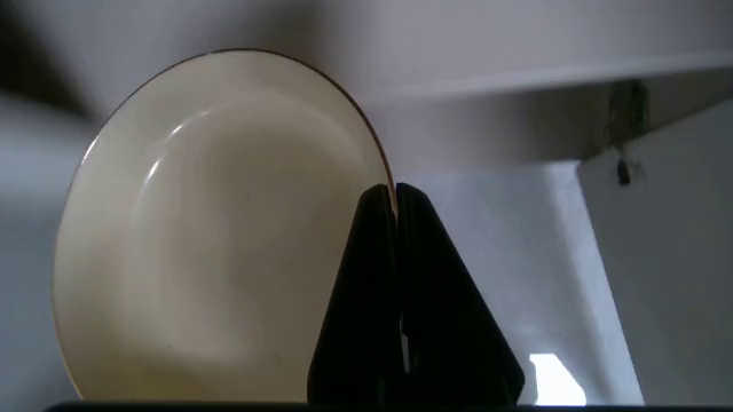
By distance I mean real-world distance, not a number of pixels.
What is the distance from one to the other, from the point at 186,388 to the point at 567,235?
58.0 centimetres

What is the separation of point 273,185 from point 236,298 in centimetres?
5.2

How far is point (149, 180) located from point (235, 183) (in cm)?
4.0

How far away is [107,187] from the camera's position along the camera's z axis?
0.539 ft

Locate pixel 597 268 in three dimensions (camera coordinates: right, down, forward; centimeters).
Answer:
(35.2, 9.4, 57.5)

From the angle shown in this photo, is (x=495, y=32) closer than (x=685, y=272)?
Yes

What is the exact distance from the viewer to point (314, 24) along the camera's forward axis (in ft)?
0.811

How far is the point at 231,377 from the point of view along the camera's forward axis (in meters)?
0.157

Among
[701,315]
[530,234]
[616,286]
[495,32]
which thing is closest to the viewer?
[495,32]

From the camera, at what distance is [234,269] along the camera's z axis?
168mm

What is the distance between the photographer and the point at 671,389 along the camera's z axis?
1.232ft

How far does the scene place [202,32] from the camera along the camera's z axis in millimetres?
261

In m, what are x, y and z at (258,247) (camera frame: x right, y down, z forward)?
(-0.048, 0.018, 0.167)

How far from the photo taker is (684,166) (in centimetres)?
27.7

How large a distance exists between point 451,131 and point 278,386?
0.417 m

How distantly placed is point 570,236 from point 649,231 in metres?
0.250

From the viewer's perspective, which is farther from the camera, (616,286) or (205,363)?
(616,286)

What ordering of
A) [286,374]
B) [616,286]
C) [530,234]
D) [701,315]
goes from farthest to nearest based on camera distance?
[530,234]
[616,286]
[701,315]
[286,374]

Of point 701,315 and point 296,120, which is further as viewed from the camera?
point 701,315

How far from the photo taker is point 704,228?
27.1cm

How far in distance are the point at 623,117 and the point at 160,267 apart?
1.302ft

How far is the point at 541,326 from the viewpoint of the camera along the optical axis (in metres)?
0.587

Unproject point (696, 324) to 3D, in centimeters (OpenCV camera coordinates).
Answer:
(27.1, 9.6, 30.9)
